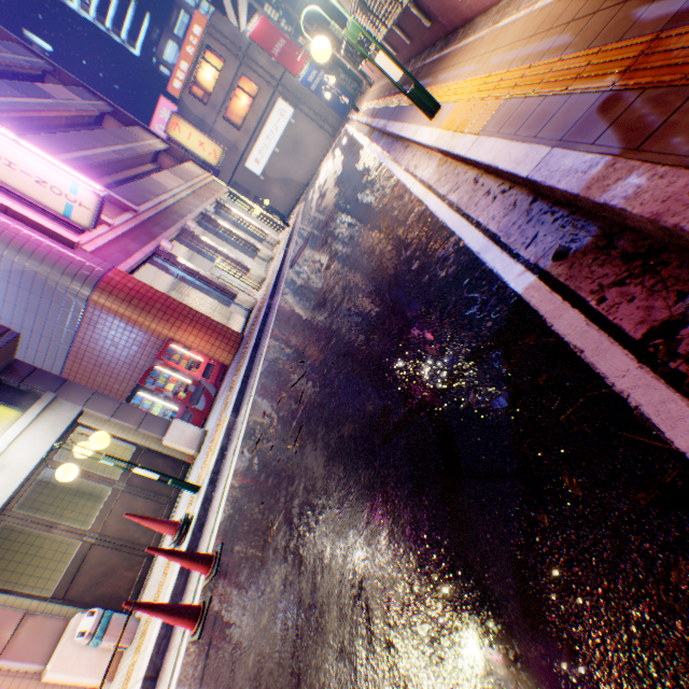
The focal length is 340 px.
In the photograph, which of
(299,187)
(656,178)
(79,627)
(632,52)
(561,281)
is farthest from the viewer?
(299,187)

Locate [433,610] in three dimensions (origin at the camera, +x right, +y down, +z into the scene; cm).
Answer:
(43, 129, 167)

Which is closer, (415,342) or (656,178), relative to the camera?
(656,178)

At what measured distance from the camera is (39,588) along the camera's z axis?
732 centimetres

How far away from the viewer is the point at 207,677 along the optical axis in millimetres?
3176

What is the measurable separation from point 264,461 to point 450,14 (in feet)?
28.4

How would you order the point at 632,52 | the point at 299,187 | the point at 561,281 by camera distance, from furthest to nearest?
1. the point at 299,187
2. the point at 632,52
3. the point at 561,281

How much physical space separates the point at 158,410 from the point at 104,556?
3810mm

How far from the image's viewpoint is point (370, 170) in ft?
28.8

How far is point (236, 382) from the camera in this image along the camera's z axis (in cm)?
888

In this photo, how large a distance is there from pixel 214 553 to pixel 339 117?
33431mm

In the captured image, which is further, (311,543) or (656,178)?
(311,543)

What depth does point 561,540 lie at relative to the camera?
4.47ft

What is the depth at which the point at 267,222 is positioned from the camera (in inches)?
936

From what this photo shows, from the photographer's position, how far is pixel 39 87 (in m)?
16.1

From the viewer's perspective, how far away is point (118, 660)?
16.8 feet

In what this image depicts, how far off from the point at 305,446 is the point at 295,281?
23.4ft

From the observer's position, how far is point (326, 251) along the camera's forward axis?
27.7 ft

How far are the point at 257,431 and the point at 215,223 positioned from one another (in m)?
15.7

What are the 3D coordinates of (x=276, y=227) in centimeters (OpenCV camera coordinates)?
(-476, -814, 2400)

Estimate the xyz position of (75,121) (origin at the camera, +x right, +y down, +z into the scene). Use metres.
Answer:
(-14.11, -11.73, 18.09)

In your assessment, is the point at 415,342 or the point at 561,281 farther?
the point at 415,342

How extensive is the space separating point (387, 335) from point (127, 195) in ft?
50.5
